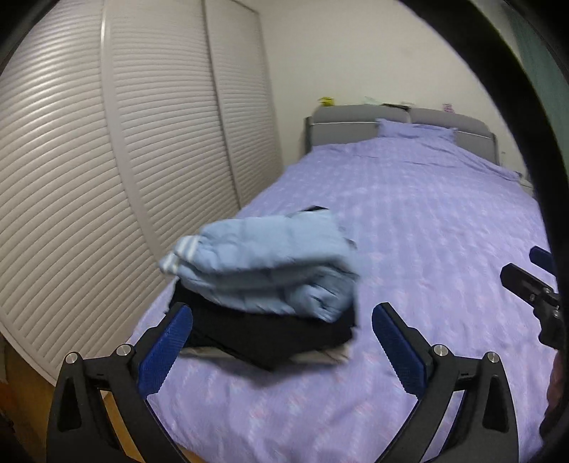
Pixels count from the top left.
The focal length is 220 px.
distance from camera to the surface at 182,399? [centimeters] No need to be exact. roughly 24 centimeters
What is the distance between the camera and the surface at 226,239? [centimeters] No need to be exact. roughly 27 centimeters
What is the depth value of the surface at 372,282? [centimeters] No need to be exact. roughly 39 centimeters
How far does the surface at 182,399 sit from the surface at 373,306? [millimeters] roughly 344 millimeters
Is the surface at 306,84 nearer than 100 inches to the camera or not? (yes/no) yes
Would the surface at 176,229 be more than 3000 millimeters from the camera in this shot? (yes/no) no
